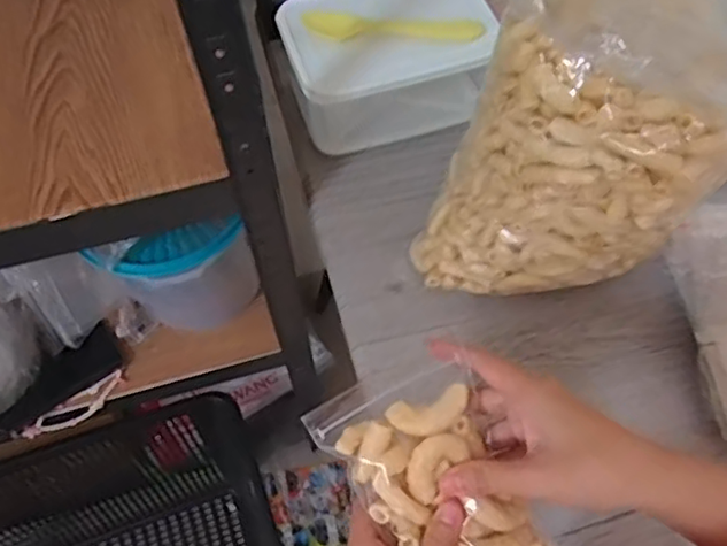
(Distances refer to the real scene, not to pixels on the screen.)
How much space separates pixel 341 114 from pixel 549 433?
0.45m

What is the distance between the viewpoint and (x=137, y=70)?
60.8 centimetres

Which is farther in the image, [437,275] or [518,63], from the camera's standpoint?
[437,275]

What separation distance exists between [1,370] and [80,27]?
0.40m

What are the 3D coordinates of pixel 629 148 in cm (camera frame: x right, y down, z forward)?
(15.6, -7.3, 39.6)

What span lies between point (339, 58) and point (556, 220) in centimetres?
26.1

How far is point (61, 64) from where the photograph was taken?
619 mm

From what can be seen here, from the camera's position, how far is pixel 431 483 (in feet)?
1.23

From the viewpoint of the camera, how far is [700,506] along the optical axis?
32.8cm

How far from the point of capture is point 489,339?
578 millimetres

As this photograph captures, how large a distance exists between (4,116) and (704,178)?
551 mm

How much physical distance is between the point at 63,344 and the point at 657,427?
623mm

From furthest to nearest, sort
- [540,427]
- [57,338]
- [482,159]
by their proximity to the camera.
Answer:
1. [57,338]
2. [482,159]
3. [540,427]

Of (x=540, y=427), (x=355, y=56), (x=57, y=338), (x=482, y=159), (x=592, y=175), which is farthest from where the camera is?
(x=57, y=338)

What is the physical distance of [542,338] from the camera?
574 millimetres

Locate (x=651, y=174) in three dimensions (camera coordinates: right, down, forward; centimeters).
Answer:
(17.4, -5.9, 40.6)

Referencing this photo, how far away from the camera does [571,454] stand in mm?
348

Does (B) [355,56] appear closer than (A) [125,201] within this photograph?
No

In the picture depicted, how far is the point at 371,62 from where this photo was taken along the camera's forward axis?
23.74 inches

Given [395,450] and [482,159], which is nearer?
[395,450]

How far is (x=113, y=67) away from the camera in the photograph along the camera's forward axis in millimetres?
614

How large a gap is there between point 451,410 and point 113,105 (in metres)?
0.41

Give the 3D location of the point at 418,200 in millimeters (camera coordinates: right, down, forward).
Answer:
(51, -67, 633)
